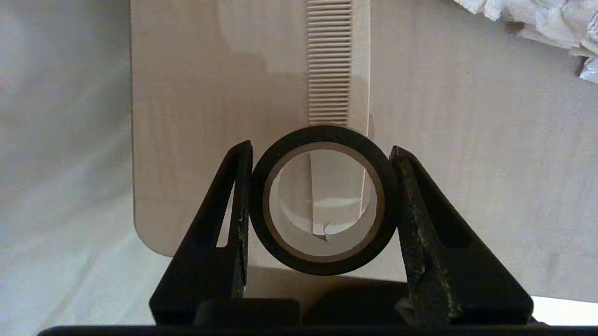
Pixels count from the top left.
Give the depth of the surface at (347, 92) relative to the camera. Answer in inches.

about 5.4 inches

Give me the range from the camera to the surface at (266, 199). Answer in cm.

about 11.6 centimeters

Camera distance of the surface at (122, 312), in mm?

about 233 millimeters

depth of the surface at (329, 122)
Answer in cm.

about 14.2 centimeters

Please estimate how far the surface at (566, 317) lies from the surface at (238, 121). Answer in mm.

about 222 millimeters

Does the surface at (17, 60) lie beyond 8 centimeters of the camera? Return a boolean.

true

